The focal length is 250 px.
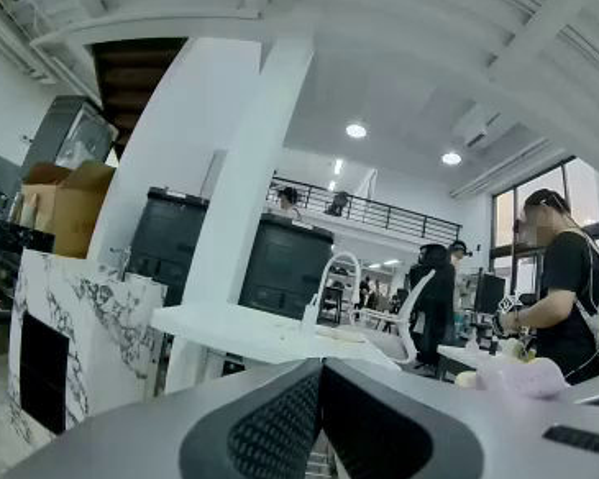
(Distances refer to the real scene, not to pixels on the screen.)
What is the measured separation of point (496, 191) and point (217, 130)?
794.6 centimetres

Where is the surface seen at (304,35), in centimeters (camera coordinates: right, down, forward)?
(1.1, -148.3, 148.4)

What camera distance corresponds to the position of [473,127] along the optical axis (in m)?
4.868

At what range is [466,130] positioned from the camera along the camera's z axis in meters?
5.049

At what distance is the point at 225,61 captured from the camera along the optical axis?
222.3 centimetres

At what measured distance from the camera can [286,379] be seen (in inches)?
3.39

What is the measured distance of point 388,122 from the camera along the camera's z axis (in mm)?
5493

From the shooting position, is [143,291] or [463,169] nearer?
[143,291]

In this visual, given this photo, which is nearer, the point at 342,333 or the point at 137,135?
the point at 342,333

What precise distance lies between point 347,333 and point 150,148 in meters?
1.842

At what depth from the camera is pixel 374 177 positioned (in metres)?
6.689

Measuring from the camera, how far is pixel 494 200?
21.088 ft

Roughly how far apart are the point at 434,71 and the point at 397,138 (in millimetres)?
4904

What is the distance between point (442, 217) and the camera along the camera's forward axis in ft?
21.993

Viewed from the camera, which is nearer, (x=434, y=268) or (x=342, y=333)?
(x=342, y=333)

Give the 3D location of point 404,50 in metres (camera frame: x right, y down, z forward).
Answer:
(0.767, -1.431, 1.477)

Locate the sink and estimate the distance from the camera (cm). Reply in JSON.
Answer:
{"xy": [312, 323], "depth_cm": 101.5}

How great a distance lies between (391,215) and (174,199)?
6.163 meters
